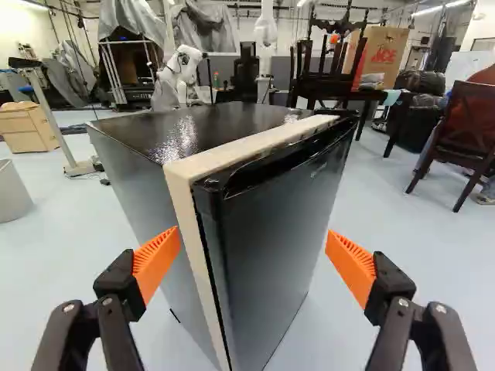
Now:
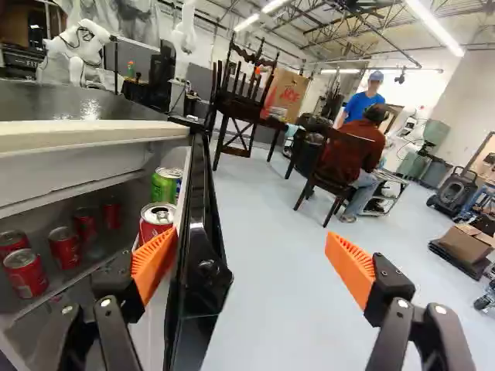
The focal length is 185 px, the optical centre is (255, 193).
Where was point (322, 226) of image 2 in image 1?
[453, 210]
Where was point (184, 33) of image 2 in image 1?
[265, 27]
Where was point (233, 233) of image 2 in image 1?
[340, 223]
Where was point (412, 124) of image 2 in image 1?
out of view
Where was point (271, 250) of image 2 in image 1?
[391, 241]
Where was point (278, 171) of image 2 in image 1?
[373, 149]
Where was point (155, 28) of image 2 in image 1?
[229, 34]
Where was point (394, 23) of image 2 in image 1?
out of view
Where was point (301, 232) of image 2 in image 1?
[424, 219]
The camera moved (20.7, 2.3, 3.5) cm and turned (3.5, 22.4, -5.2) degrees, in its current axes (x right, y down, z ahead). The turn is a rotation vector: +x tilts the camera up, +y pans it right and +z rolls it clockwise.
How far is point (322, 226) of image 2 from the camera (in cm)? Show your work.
Same point in image 1: (453, 210)
Lens distortion: too large to triangulate
Depth by eye ≈ 190.9 cm
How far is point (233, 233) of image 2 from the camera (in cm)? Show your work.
Same point in image 1: (340, 223)
Lens distortion: small
With the camera's turn undone = (340, 223) rotated by (-3.5, -22.4, 5.2) degrees = (260, 236)
Shift in x = 260 - 233 = 27 px
Pixels from centre = 260 - 255 = 5 px
Depth = (focal length * move right - pixels from centre * move ahead) / shift = (185 * 20.7 - 5 * 3.5) / 27 = (3829.5 - 17.5) / 27 = 3812 / 27 = 141.2 cm
